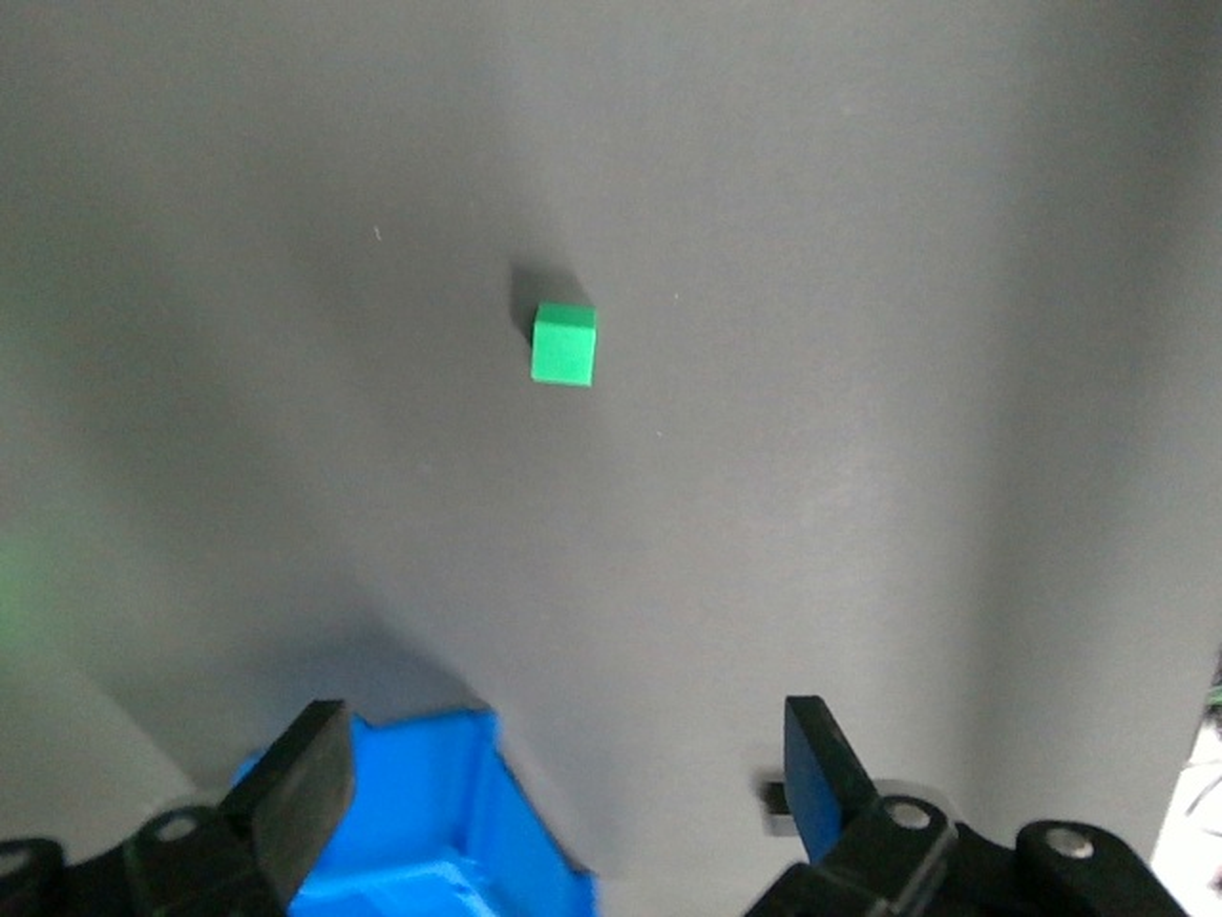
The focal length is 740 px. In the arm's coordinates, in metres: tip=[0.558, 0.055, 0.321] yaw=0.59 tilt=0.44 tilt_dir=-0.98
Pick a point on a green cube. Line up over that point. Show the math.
Green cube: at (566, 329)
Where the gripper would land: (594, 295)
Gap right in the picture ~ -0.016 m
Gap up in the picture ~ -0.011 m
Picture right, in the arm's axes = (cos(yaw), sin(yaw)) = (cos(0.59), sin(0.59)) = (0.831, 0.556)
Picture up, in the arm's axes = (-sin(yaw), cos(yaw)) = (-0.556, 0.831)
Move = gap right * picture right + gap up * picture up = -0.016 * (0.831, 0.556) + (-0.011) * (-0.556, 0.831) = (-0.007, -0.018) m
New position = tip + move = (0.558, 0.055) + (-0.007, -0.018) = (0.551, 0.037) m
Distance to move = sqrt((-0.007)**2 + (-0.018)**2) = 0.019 m
Already lined up (within 0.02 m)? 0.019 < 0.02, so yes
